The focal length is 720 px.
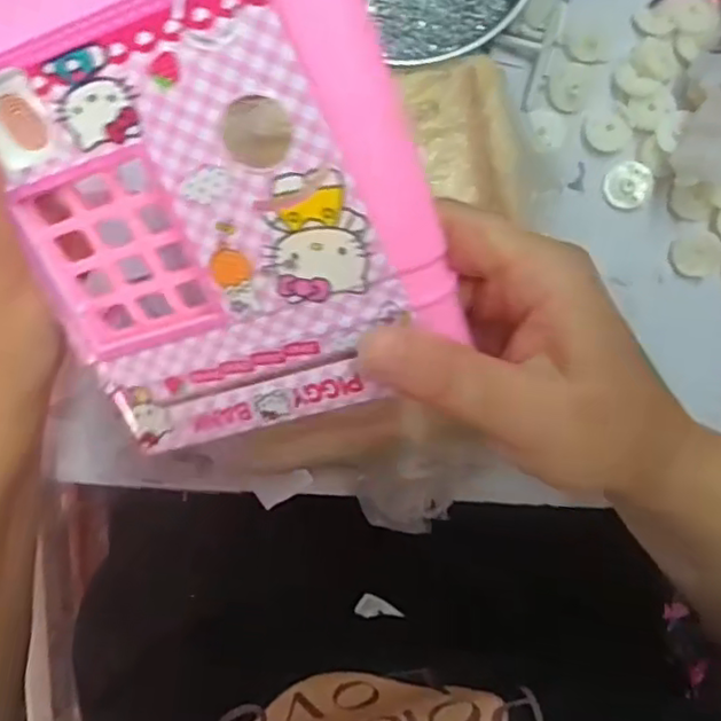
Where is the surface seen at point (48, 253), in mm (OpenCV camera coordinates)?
(-102, -35, 227)

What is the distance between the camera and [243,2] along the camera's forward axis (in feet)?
0.60

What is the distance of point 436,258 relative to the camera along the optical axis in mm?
225

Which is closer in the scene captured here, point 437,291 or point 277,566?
point 437,291

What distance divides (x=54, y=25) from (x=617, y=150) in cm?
27.6

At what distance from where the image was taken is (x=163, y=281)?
0.772 ft

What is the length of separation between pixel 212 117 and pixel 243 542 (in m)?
0.30

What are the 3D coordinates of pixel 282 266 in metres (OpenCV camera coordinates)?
(-0.025, -0.030, 0.220)

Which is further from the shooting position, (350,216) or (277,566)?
(277,566)

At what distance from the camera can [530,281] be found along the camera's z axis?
0.738 ft

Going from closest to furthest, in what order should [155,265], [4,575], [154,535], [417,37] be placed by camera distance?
[155,265]
[4,575]
[417,37]
[154,535]

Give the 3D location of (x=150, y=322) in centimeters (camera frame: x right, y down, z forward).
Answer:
(-7.3, -1.3, 24.3)

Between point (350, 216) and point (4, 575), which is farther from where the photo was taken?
point (4, 575)

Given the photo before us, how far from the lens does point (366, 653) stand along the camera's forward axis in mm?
416

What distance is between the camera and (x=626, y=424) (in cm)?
22.9

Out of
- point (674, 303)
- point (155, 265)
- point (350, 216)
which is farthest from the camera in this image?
point (674, 303)

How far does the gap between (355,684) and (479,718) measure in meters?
0.06

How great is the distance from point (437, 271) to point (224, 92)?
0.09 meters

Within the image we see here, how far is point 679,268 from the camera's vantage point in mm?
378

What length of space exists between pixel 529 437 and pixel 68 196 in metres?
0.16

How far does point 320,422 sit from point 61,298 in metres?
0.15

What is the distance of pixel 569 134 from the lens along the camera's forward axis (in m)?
0.36

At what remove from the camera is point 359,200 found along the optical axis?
0.21 m
